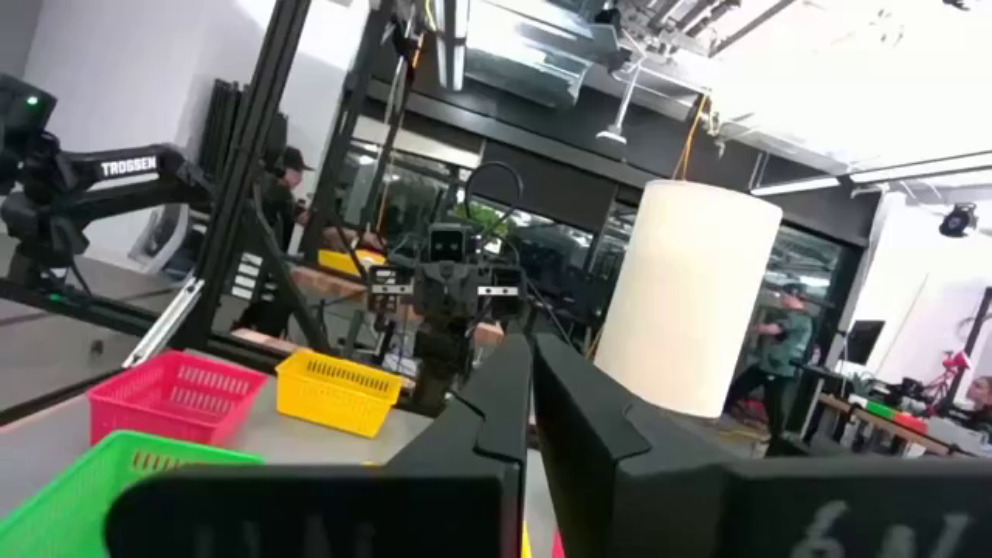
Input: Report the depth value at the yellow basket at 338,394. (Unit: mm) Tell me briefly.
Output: 619 millimeters.
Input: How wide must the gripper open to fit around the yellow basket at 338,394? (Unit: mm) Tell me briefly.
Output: Somewhere near 139 millimeters.
